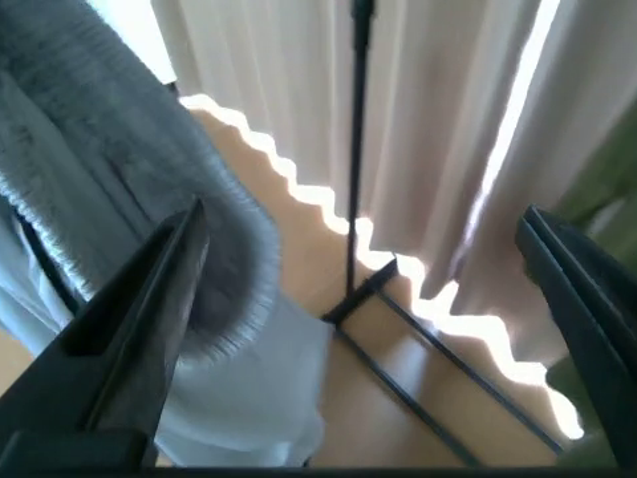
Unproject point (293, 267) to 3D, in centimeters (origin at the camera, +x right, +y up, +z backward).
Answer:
(-6.9, -8.0, -119.5)

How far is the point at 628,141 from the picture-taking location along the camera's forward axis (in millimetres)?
497

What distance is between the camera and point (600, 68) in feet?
1.706

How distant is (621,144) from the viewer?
1.661ft

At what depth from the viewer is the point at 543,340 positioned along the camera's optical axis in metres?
0.864

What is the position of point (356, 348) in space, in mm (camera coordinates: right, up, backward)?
(93, -271, -1050)

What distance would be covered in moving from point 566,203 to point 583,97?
0.160 meters

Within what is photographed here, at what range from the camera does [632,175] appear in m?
0.503

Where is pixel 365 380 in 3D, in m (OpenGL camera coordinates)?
(0.111, -0.336, -1.006)

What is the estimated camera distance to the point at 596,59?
0.515 metres

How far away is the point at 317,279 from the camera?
1.157 m

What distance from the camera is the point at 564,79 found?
0.549 metres

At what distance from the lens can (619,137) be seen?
510mm

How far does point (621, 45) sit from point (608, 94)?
6.6 cm
